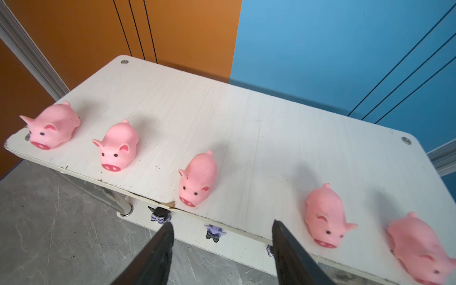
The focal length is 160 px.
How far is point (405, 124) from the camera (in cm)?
39.8
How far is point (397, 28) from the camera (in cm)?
27.4
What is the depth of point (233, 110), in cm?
23.5
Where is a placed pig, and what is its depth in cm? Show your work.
Position in the image: (198, 175)
Endpoints: (179, 194), (216, 164)
Span in the image = √((216 − 179)² + (194 − 164)²) = 48 px
True span ≈ 4.2 cm
Distance = focal length × true span / span in the image = 160 × 4.2 / 48 = 14.0 cm
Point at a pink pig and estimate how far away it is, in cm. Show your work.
Position in the image: (117, 144)
Endpoints: (107, 131), (129, 162)
Span in the image = √((129 − 107)² + (162 − 131)²) = 38 px
True span ≈ 3.6 cm
Distance = focal length × true span / span in the image = 160 × 3.6 / 38 = 15.2 cm
